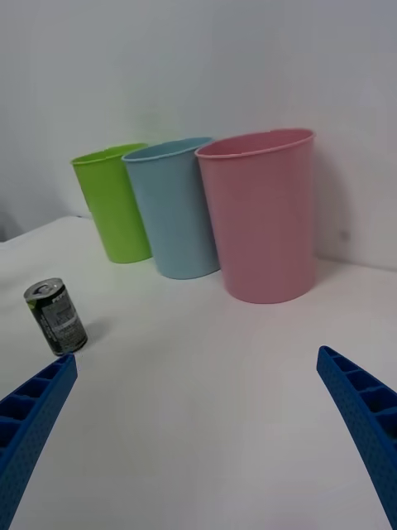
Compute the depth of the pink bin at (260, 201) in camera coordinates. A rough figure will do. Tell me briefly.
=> I'd say 42 centimetres.
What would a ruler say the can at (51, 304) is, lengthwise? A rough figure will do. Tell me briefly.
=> Around 11 centimetres, longest side.
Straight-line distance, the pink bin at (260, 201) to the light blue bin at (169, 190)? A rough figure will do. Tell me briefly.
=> Roughly 17 centimetres in a straight line.
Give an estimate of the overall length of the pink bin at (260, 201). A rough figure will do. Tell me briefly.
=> Somewhere around 27 centimetres.
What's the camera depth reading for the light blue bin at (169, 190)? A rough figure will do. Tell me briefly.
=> Depth: 52 centimetres.
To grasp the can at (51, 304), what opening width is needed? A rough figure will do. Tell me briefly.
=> 5 centimetres or so.
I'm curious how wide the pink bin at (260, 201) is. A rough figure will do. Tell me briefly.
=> It's about 14 centimetres across.
